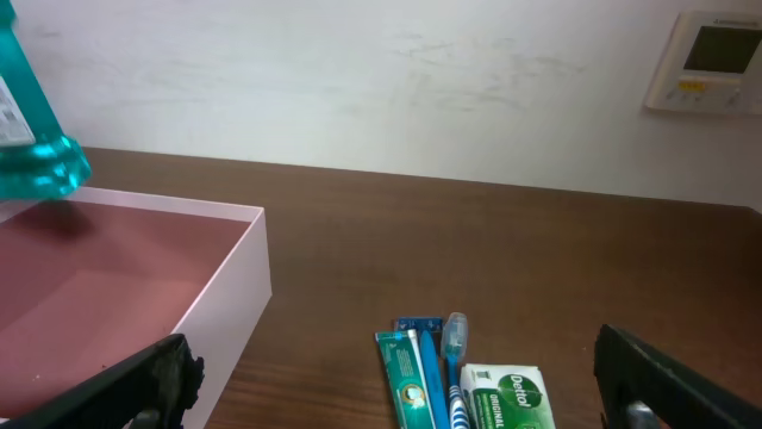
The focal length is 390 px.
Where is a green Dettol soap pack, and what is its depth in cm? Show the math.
Pixel: (504, 387)
Edge pixels: (464, 396), (547, 396)
Size in the image = 547 − 464 = 83 px
Physical size ≈ 5.2 cm
Distance from the camera = focal length × physical size / size in the image = 390 × 5.2 / 83 = 24.4 cm
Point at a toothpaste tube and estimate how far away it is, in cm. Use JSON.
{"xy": [398, 343], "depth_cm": 30.6}
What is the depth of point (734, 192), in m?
0.618
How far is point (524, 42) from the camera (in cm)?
53.3
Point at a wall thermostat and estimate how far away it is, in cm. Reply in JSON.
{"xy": [707, 79], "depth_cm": 53.5}
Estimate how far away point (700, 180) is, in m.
0.613
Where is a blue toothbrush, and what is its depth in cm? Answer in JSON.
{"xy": [456, 328], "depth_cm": 30.6}
